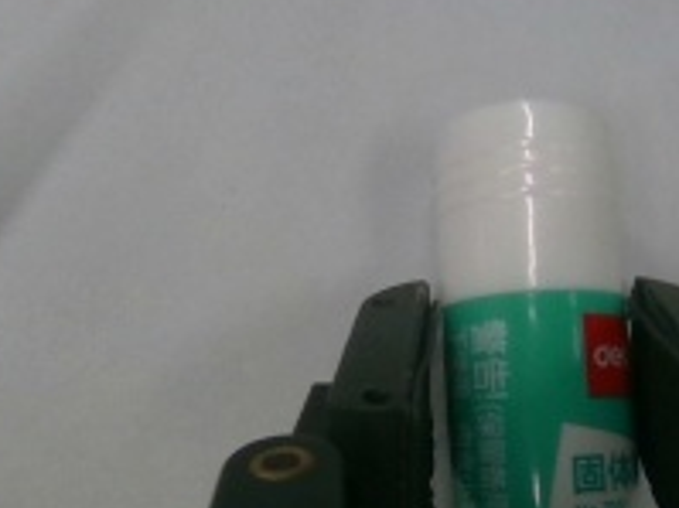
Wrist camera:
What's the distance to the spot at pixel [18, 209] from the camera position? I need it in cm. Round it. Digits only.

13

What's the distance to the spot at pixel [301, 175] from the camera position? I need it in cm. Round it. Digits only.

12

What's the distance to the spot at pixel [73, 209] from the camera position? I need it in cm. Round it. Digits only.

13

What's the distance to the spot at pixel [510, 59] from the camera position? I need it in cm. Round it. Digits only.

12

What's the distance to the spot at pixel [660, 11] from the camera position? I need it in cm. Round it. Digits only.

12

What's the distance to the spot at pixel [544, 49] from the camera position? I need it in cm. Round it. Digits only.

12

